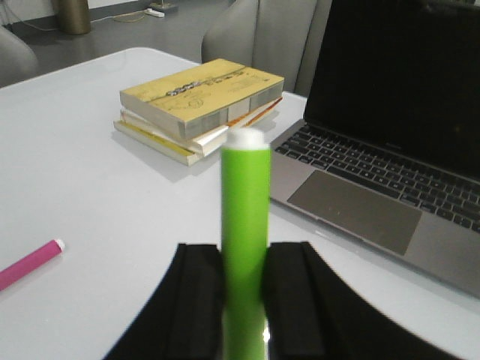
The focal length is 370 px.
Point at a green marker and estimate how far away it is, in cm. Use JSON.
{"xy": [245, 151], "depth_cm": 9.6}
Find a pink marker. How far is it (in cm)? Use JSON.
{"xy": [25, 265], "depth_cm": 34.1}
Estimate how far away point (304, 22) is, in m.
0.950
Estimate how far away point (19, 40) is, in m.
0.825
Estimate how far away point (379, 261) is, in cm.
38.6
